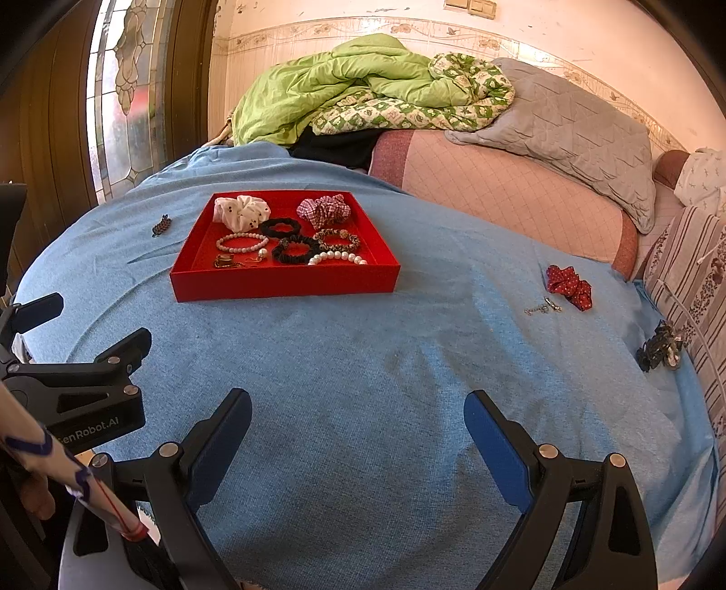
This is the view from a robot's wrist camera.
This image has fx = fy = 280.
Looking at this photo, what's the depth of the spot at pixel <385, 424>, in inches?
7.2 in from the camera.
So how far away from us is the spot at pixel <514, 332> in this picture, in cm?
That's 27.4 cm.
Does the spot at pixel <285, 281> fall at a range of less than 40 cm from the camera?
yep
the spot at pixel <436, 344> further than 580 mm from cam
nope
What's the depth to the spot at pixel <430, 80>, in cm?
Estimated at 52.9 cm.
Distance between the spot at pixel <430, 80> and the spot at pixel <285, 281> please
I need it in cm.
They're about 69.7 cm apart.
